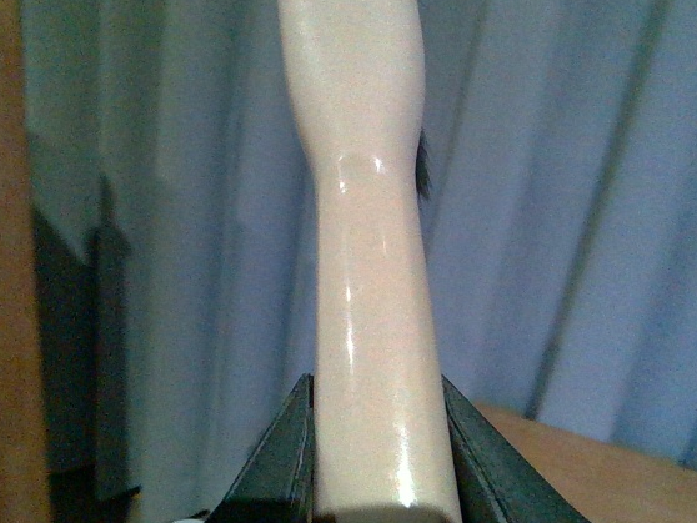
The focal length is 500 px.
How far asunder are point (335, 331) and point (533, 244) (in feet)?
1.924

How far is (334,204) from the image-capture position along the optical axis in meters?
0.101

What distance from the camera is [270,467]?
71 millimetres

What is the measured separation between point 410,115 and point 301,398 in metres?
0.066

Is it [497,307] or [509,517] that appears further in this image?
[497,307]

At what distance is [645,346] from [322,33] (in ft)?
2.104

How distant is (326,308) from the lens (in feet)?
0.303

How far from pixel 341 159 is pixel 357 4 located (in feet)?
0.133

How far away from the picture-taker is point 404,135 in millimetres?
110

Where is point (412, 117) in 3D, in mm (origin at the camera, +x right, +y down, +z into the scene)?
(14, -32, 114)

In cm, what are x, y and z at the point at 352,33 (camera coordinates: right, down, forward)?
(0.1, -5.2, 11.5)

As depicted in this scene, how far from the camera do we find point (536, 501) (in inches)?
2.62

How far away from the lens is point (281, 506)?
0.065 meters

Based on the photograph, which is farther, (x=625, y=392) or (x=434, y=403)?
(x=625, y=392)

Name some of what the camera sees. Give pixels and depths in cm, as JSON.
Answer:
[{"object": "curtain", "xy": [581, 227], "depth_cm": 61.2}, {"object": "pale handle", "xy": [361, 227], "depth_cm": 9.7}]

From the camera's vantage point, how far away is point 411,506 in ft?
0.240

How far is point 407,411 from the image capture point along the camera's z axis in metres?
0.080

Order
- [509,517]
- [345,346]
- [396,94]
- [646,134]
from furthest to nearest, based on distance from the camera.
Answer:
[646,134]
[396,94]
[345,346]
[509,517]
